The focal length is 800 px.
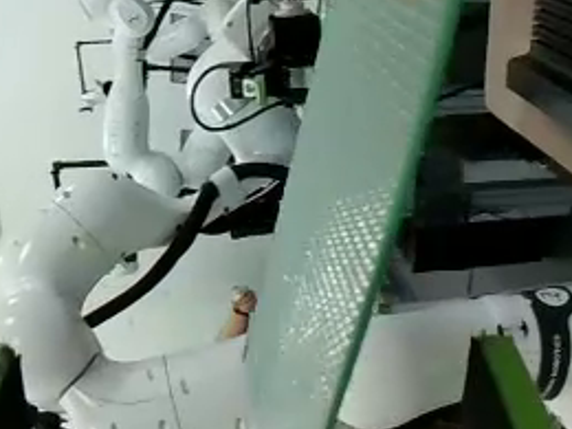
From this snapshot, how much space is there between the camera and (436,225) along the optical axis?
2.268 metres

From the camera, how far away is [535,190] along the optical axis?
226.2cm

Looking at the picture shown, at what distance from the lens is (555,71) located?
700mm

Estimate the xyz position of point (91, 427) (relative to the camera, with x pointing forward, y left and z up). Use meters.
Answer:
(0.769, 0.193, -0.219)

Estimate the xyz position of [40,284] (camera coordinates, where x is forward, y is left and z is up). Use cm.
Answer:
(79.6, 25.3, -7.6)

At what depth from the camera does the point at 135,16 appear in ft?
5.754

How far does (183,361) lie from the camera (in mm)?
800

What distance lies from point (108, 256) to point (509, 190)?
5.300 feet

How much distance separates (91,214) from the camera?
854mm

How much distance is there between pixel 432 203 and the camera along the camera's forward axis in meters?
2.217

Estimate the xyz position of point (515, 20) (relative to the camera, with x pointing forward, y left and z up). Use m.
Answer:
(0.834, -0.257, 0.209)

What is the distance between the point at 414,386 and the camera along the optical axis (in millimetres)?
785

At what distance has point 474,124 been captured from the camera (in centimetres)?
211.4

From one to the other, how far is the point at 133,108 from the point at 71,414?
114.9 centimetres
